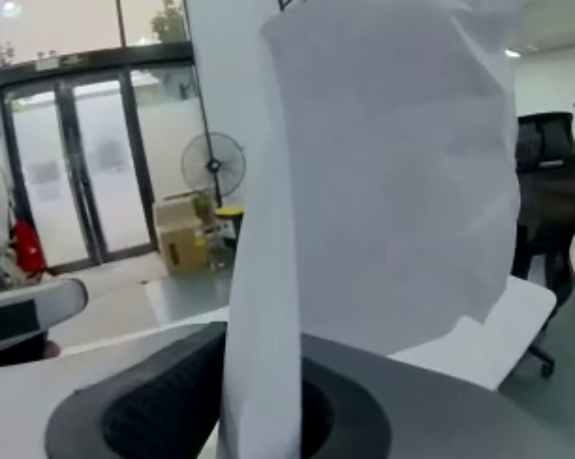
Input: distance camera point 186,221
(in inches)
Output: Roughly 120.6 in from the viewpoint.
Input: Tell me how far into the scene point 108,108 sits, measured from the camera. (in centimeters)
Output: I'd estimate 283.6 cm.
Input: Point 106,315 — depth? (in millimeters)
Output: Looks like 2133 mm.
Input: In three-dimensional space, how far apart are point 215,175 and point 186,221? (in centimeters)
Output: Around 67.8 cm.
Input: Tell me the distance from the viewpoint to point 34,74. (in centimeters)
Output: I'd estimate 220.8 cm.
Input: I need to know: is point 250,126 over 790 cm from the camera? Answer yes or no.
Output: no
